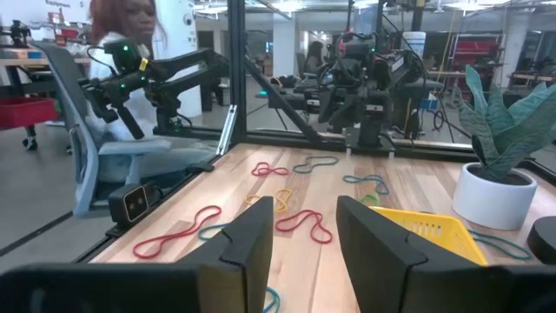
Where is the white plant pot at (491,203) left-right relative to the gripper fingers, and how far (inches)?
I'd say 12.1 inches to the right.

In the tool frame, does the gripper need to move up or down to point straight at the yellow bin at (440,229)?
Move down.

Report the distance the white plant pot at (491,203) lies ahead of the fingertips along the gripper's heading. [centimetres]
It's 27.6 centimetres.

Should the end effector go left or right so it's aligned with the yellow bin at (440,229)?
right

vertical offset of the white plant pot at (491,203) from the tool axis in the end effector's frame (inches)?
Go 6.1 inches down.

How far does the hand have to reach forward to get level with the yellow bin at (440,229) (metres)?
0.197 metres or so.

